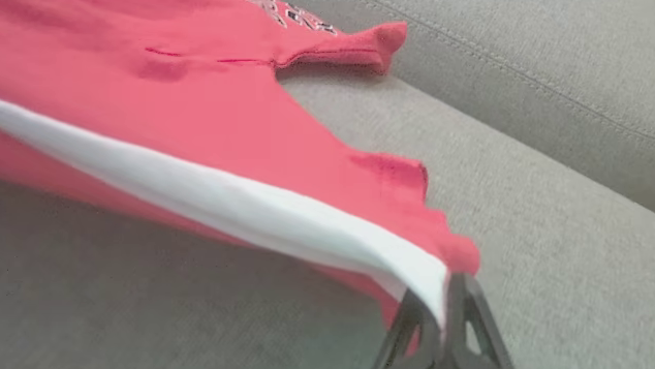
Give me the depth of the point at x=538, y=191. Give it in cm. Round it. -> Around 25 cm.
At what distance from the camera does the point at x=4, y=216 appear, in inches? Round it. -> 7 in or so.
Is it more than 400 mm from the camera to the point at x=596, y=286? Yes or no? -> no
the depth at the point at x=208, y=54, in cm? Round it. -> 25 cm.
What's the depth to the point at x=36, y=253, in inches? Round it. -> It's 7 in away.
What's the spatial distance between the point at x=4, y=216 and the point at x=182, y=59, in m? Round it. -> Around 0.09 m.
